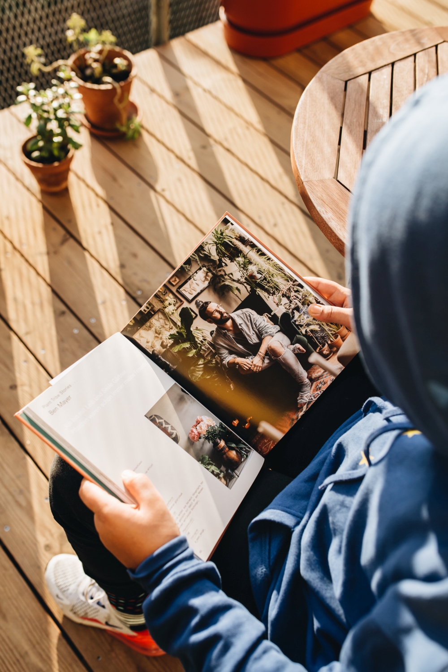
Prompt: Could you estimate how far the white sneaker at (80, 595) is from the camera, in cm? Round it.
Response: 102

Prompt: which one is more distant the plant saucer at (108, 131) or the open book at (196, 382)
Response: plant saucer

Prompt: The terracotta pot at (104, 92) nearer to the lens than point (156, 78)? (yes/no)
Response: Yes.

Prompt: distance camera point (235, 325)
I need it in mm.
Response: 845

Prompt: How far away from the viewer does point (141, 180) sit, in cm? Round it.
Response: 152

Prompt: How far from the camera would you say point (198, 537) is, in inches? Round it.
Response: 30

